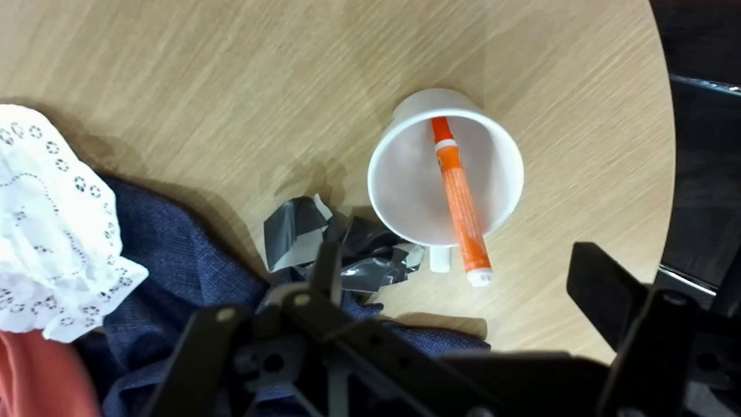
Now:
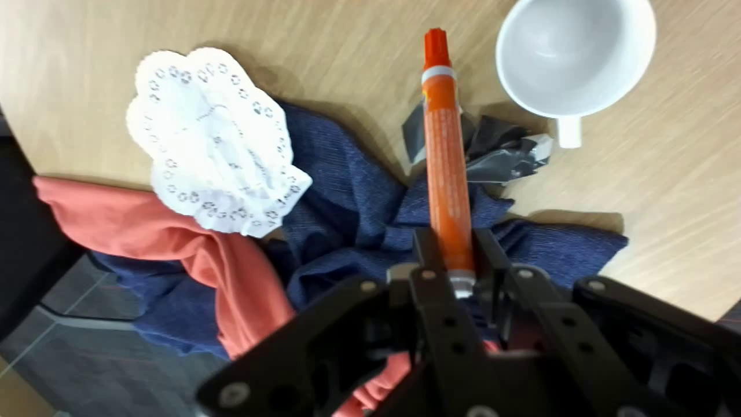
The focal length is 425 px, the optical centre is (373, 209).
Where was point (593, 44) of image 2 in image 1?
[465, 168]
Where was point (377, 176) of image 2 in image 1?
[230, 274]
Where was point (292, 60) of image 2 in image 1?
[134, 134]
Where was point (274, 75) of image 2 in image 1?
[109, 147]
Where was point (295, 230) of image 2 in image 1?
[121, 331]
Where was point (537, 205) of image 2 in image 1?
[406, 308]
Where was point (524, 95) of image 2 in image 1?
[394, 221]
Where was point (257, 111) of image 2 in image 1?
[80, 188]
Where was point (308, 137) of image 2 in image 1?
[149, 221]
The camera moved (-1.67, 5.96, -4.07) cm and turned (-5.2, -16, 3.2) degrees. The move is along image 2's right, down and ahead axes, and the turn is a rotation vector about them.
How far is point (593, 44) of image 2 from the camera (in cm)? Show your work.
In image 1: (465, 168)
Lens distortion: small
Without the rotation = (465, 168) rotated by (5.2, 16, -3.2) degrees = (599, 112)
Disparity in y = 112 - 44 = 68 px
Pixels from centre = 112 - 209 = -97 px
Depth = (focal length × move down - pixels from centre × move ahead) / disparity = (425 × 5.96 - (-97) × (-4.07)) / 68 = (2533 - 394.79) / 68 = 2138.21 / 68 = 31.4 cm
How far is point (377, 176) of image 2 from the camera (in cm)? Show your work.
In image 1: (230, 274)
Lens distortion: small
Without the rotation = (230, 274) rotated by (5.2, 16, -3.2) degrees = (357, 237)
Disparity in y = 237 - 176 = 61 px
Pixels from centre = 237 - 209 = 28 px
Depth = (focal length × move down - pixels from centre × move ahead) / disparity = (425 × 5.96 - 28 × (-4.07)) / 61 = (2533 - (-113.96)) / 61 = 2646.96 / 61 = 43.4 cm
